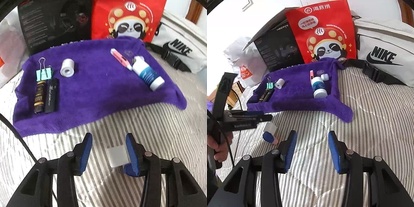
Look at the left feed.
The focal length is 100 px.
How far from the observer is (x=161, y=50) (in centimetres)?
28.3

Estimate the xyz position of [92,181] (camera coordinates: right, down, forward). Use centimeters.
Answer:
(-1.9, 12.1, 11.6)

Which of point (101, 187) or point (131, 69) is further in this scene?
point (131, 69)

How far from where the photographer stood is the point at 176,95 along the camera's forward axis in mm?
172

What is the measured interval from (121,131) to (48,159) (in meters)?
0.138

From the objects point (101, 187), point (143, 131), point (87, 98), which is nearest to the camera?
point (101, 187)

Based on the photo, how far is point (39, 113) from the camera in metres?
0.156

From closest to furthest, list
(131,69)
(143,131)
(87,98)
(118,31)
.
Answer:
(143,131) < (87,98) < (131,69) < (118,31)

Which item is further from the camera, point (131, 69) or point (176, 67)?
point (176, 67)

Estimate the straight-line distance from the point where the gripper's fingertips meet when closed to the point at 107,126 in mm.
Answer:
36

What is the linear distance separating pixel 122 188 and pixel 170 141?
12.8 centimetres

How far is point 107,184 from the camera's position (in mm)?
115

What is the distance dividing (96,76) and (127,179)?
208mm

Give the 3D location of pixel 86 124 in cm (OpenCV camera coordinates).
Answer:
(-2.8, 3.5, 16.1)

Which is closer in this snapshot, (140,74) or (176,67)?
(140,74)

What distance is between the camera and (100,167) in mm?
129

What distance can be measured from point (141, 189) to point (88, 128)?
0.145 metres

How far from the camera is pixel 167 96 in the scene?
17.2 cm

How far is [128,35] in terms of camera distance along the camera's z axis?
26.1cm

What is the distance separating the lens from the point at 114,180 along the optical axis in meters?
0.118

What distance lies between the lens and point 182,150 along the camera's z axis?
0.457 feet

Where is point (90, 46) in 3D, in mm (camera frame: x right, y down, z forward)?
(-39, -161, 241)

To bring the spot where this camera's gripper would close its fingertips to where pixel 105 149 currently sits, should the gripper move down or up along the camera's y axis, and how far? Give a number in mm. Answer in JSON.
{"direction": "down", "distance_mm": 30}

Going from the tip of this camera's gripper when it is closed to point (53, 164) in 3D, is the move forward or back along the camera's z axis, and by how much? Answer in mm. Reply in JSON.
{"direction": "back", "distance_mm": 63}

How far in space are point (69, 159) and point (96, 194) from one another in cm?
10.6

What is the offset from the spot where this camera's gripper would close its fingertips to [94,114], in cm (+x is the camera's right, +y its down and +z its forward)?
(-2.1, -2.8, 1.8)

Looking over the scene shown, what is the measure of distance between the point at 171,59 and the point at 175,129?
25.3cm
